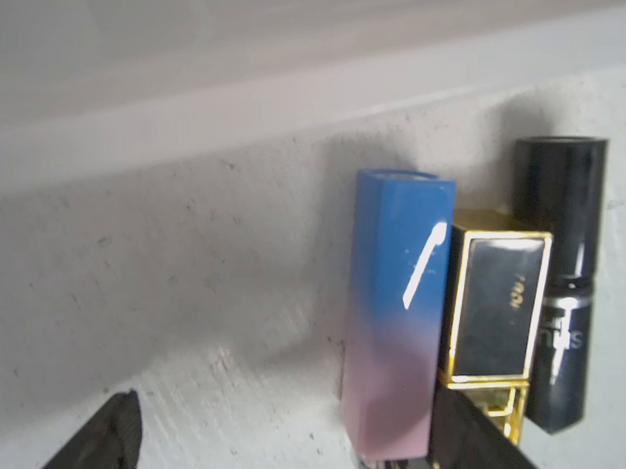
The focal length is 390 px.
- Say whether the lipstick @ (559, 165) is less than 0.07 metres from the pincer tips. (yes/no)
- No
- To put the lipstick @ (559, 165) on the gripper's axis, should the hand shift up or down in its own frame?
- Up
